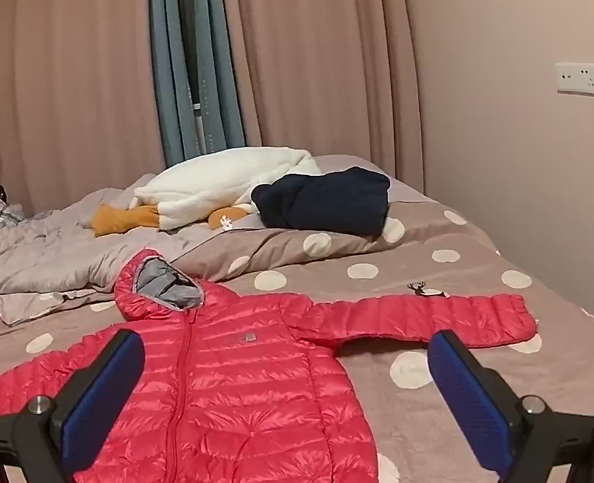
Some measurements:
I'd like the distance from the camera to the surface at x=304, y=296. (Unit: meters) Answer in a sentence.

The depth of the surface at x=304, y=296 is 0.579 m.

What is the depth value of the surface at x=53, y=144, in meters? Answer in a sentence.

The photo places the surface at x=53, y=144 at a depth of 1.254 m.

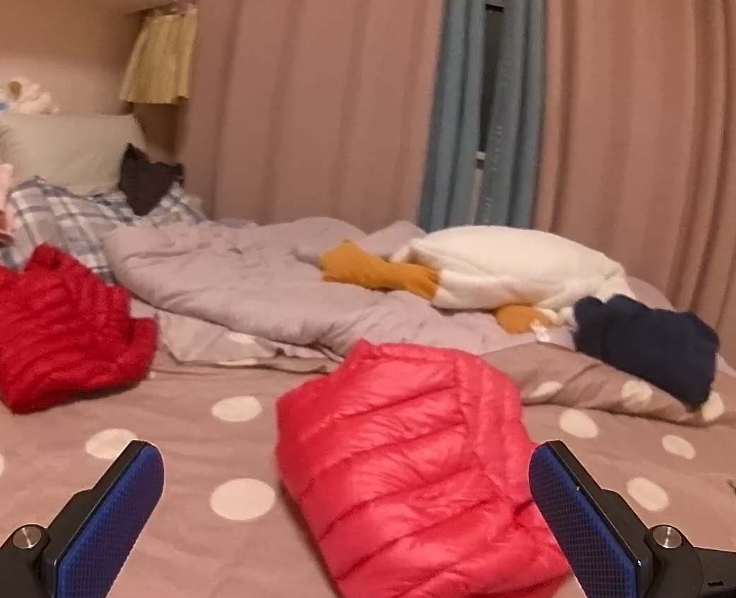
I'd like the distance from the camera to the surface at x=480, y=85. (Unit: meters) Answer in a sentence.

The depth of the surface at x=480, y=85 is 1.226 m.

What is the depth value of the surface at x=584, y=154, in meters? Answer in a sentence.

The photo places the surface at x=584, y=154 at a depth of 1.171 m.

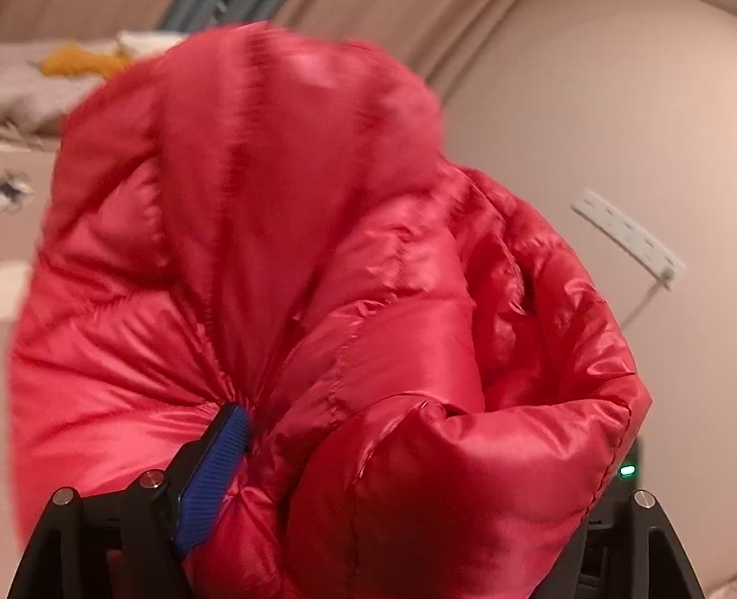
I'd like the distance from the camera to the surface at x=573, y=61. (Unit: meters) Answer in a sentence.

The depth of the surface at x=573, y=61 is 0.892 m.

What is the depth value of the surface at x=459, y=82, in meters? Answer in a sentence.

The photo places the surface at x=459, y=82 at a depth of 1.308 m.

